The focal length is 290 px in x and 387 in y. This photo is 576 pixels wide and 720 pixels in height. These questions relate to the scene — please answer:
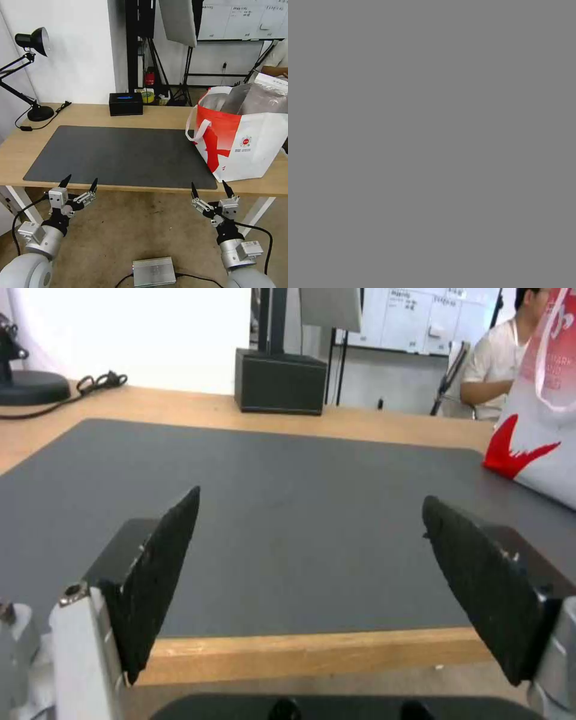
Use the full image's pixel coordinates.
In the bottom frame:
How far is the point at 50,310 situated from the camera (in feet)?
2.20

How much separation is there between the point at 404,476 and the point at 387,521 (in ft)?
0.48

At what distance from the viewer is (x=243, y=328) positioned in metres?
0.75

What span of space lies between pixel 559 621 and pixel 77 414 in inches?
26.18

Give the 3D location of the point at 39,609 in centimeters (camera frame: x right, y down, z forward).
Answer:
(-18.2, 5.9, 21.2)

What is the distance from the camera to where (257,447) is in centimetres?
50.2

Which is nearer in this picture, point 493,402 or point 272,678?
point 272,678

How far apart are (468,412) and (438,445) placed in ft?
5.11

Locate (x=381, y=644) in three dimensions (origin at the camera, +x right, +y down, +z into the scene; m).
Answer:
(0.074, 0.083, 0.229)

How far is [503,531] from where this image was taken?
93 millimetres

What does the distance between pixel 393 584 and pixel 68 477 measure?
0.39 meters

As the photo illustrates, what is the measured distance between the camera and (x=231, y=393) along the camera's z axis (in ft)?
2.61

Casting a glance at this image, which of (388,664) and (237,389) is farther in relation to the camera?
(237,389)

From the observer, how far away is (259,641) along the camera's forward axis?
0.22m

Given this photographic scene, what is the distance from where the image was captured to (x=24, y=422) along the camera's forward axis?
475mm

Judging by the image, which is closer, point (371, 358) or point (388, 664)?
point (388, 664)

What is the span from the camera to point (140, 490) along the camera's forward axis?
1.156 ft

